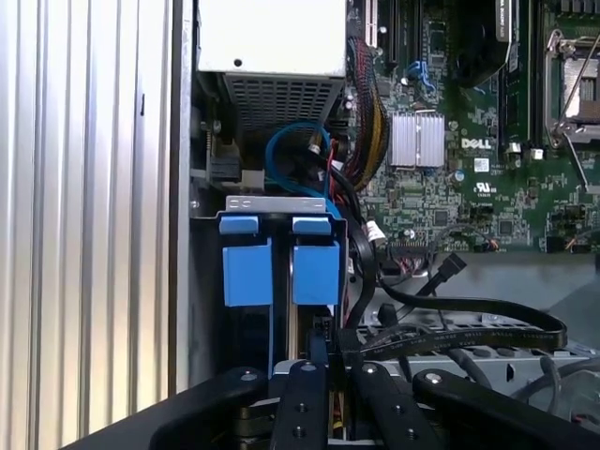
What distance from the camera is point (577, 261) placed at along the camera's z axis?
0.329m

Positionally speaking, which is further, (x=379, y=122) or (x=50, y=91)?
(x=50, y=91)

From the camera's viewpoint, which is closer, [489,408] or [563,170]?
[489,408]

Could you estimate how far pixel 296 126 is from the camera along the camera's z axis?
217 millimetres

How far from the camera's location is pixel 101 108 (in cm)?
30.7

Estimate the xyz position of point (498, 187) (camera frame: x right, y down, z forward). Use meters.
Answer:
(0.167, -0.035, 0.312)

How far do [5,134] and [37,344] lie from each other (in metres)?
0.174

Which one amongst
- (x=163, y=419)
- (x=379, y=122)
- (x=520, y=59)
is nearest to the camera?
(x=163, y=419)

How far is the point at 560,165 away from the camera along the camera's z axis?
1.034 feet

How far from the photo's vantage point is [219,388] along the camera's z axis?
0.102m

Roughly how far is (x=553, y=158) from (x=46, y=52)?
0.437 meters

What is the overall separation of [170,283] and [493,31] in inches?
9.85

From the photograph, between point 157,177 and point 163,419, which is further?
point 157,177

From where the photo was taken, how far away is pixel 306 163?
0.236 m

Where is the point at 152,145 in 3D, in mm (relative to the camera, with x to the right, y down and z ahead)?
(-125, -70, 310)

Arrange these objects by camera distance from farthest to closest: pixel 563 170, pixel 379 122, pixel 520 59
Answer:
pixel 563 170 → pixel 520 59 → pixel 379 122

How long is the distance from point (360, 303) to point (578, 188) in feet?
0.814

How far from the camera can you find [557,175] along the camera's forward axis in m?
0.316

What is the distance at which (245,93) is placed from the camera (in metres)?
0.173

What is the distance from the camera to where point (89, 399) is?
0.303 m

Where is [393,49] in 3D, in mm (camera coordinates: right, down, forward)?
(75, -145, 297)

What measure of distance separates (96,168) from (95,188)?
0.017 m

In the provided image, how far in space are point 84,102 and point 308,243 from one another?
0.257 metres
